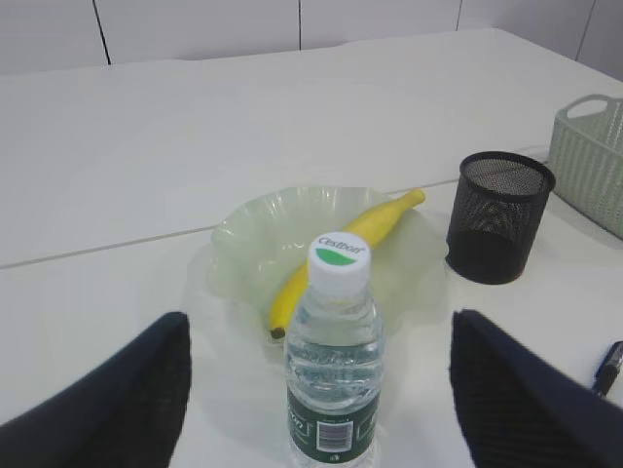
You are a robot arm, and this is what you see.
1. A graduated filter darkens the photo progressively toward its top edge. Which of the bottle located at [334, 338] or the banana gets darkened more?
The banana
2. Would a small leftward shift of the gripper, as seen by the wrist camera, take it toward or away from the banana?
Away from
